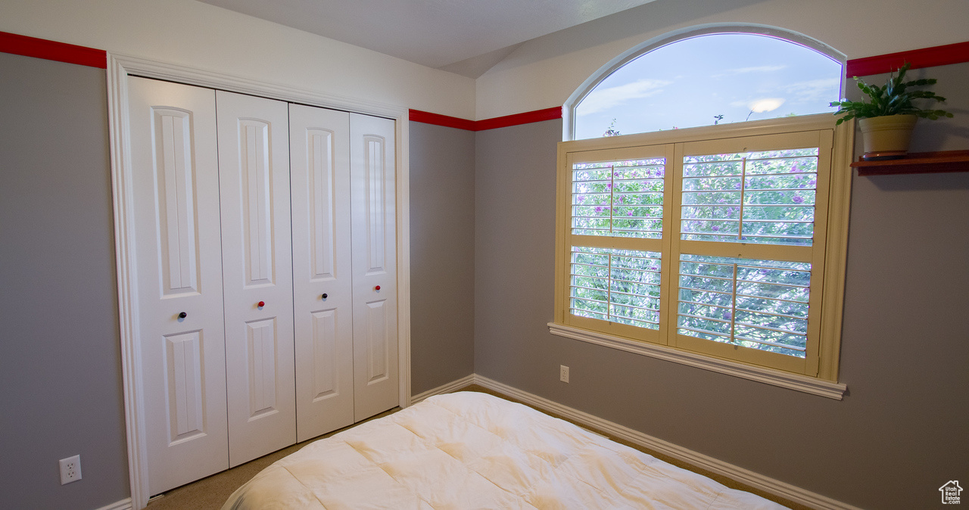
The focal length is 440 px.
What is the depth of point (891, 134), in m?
1.741
